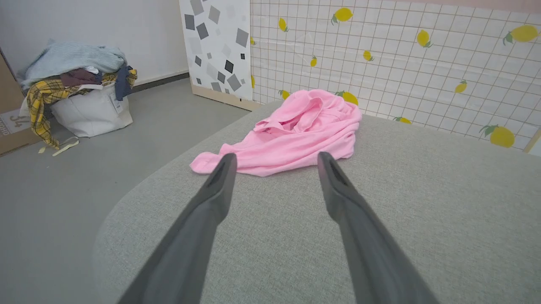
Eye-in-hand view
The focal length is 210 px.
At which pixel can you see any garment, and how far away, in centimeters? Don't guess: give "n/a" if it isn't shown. (291, 135), 32 cm
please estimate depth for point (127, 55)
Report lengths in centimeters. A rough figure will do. 146
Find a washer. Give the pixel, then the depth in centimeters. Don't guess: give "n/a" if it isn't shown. n/a
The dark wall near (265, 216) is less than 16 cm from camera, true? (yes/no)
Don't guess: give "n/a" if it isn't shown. n/a
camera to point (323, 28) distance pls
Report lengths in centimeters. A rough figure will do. 88
